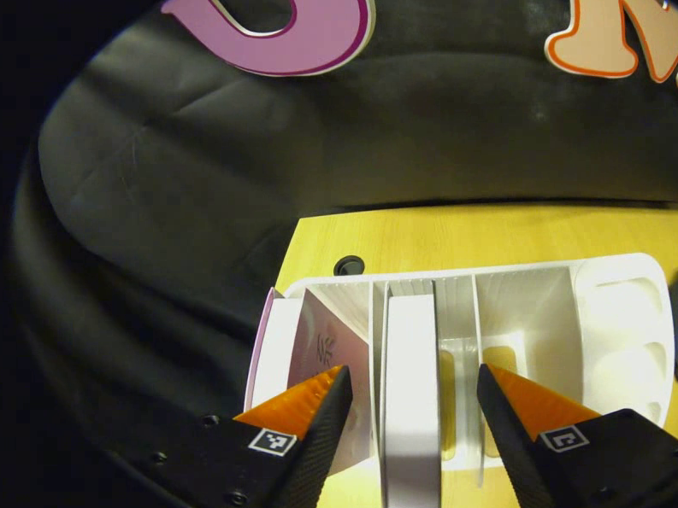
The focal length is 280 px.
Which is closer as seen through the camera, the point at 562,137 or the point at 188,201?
the point at 562,137

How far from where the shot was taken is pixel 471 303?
228 mm

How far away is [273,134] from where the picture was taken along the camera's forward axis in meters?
0.34

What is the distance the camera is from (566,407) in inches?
2.54

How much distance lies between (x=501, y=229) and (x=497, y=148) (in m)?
0.17

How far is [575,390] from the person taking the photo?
131mm

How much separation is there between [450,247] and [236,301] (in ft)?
1.52

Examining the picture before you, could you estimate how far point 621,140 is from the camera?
0.18 m

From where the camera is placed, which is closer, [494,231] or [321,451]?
[321,451]

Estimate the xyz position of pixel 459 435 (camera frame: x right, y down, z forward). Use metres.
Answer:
(0.124, 0.248, 0.234)

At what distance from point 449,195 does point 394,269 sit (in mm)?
164

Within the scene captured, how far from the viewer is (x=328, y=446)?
0.09 meters

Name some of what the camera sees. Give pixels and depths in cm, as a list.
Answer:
- white bookshelf (464, 321): 26.3 cm
- thick white book (411, 402): 11.6 cm
- table (498, 236): 38.3 cm
- ribbed plastic bookshelf (622, 312): 12.7 cm

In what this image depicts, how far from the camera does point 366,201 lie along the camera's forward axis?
46.3 centimetres

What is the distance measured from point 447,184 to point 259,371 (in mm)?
376

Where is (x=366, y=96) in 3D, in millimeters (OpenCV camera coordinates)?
(18, -202, 262)

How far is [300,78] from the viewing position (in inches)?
9.95

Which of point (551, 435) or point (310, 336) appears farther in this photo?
point (310, 336)
